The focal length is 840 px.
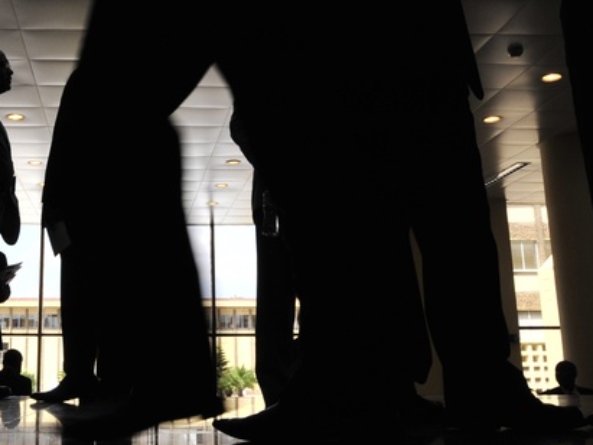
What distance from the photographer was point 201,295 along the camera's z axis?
4.14 feet

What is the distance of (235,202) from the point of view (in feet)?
47.1

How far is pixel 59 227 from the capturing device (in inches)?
100

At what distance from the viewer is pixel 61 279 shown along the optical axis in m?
3.62

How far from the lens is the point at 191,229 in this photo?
126 centimetres

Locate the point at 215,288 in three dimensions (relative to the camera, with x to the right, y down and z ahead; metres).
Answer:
(-1.69, 1.35, 17.43)

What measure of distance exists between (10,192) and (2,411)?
1325mm

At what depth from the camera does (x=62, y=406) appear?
2749mm

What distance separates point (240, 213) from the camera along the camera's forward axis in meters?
15.1

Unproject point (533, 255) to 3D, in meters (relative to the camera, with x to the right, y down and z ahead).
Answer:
(4.15, 0.56, 16.41)

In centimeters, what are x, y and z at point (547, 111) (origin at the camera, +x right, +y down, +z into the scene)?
(277, -127, 1023)

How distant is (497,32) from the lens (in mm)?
7841

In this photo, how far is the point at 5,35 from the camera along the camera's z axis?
7103mm
